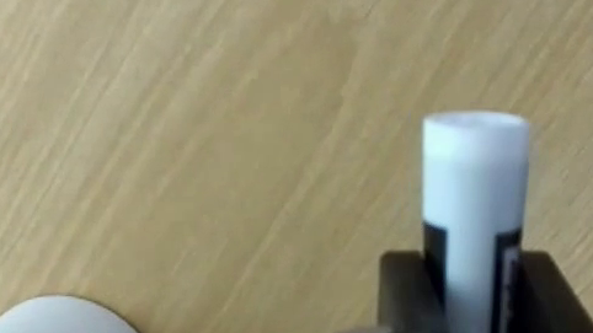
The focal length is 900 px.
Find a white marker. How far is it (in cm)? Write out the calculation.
Pixel: (475, 141)
Edges: (427, 266), (516, 268)
Size in the image = √((516 − 427)² + (268 − 266)²) = 89 px
Physical size ≈ 1.5 cm
Depth = focal length × physical size ÷ size in the image = 900 × 1.5 ÷ 89 = 15.2 cm
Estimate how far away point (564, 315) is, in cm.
14.1
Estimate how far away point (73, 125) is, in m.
0.373
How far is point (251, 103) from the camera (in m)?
0.350
